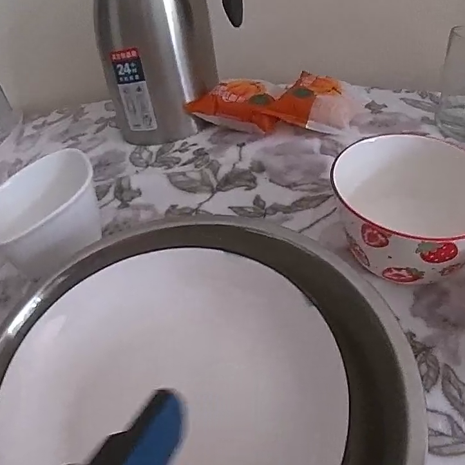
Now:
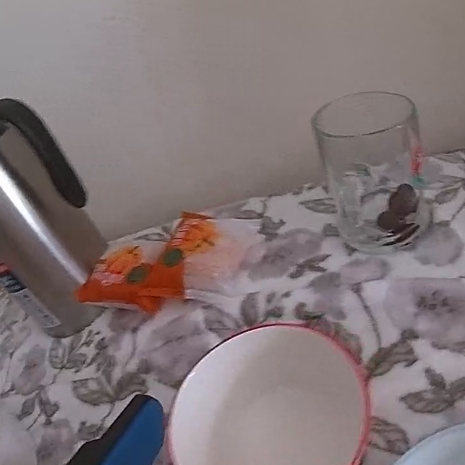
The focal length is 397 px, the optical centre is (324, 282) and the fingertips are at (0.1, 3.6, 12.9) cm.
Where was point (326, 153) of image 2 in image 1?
[451, 52]
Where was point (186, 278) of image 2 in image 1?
[313, 110]
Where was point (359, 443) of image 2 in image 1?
out of view
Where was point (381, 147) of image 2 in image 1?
out of view
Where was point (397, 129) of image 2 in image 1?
out of view
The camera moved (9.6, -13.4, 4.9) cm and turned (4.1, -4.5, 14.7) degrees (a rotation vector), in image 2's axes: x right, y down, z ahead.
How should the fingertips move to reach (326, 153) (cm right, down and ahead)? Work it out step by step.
In image 1: (451, 52)
Lens distortion: too large to triangulate
Depth ≈ 28.1 cm
Right of the camera ≈ 0.2 cm
Down from the camera ≈ -9.5 cm
Offset = (right, down, depth) - fingertips = (0.2, -9.5, 28.1) - (0.1, 3.6, 12.9) = (0.1, -13.1, 15.2) cm
Between the fingers? no
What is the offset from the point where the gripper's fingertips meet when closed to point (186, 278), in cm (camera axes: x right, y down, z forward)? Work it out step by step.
In image 1: (313, 110)
Lens distortion: too large to triangulate
Depth ≈ 32.6 cm
Right of the camera ≈ -11.8 cm
Down from the camera ≈ -0.3 cm
Offset = (right, down, depth) - fingertips = (-11.8, -0.3, 32.6) - (0.1, 3.6, 12.9) = (-11.9, -3.9, 19.7) cm
Between the fingers? no
